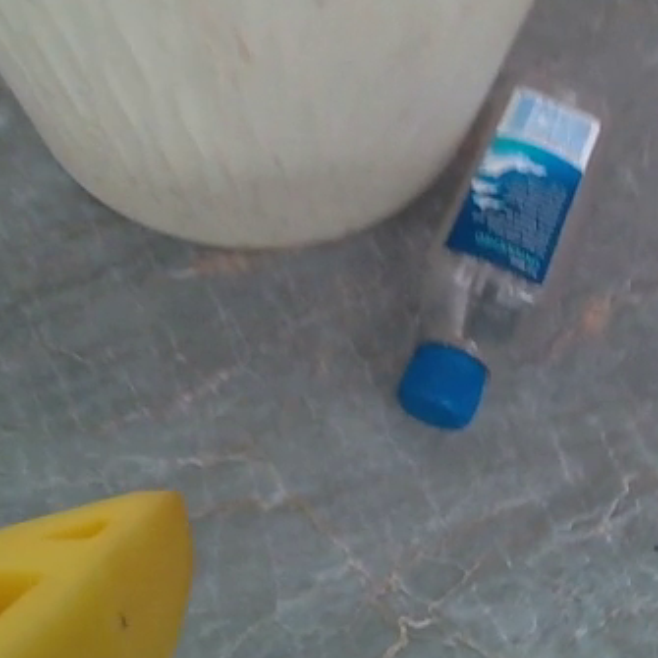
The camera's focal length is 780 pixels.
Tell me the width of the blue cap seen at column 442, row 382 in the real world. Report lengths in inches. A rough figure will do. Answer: 1 inch
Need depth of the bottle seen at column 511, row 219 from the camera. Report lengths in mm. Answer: 301 millimetres
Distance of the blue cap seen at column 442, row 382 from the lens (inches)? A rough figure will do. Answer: 11 inches
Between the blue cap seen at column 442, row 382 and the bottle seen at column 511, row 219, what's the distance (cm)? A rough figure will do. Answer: 7 centimetres
